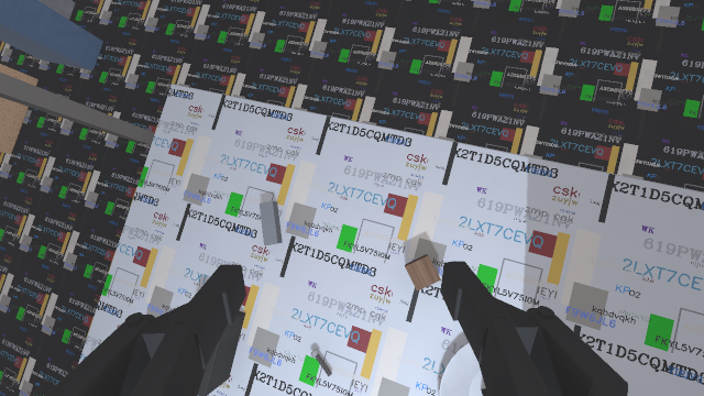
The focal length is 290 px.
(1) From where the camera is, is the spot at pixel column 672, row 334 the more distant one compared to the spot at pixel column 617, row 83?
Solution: no
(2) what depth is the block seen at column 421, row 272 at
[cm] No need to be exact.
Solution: 38
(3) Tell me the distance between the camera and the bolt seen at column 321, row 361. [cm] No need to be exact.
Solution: 42
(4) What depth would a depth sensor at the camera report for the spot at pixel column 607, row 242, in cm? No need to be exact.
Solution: 37
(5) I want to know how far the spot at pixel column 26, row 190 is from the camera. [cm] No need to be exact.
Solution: 178
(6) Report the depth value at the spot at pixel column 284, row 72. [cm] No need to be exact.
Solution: 152
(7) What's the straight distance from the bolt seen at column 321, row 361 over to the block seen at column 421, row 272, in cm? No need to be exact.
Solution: 20
